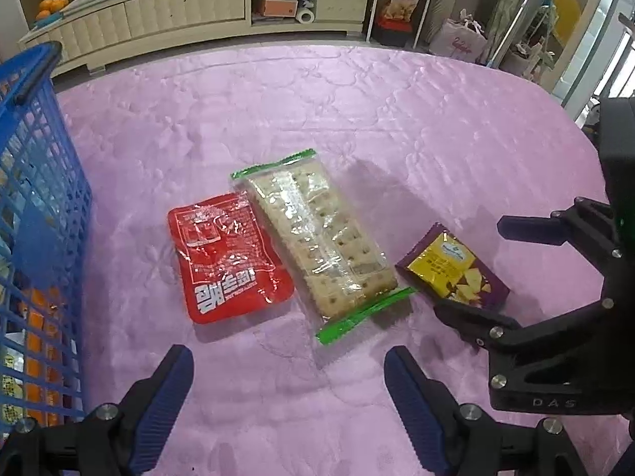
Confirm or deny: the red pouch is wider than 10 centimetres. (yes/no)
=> no
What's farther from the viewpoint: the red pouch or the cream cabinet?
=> the cream cabinet
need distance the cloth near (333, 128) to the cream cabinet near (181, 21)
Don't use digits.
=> one hundred thirty-five centimetres
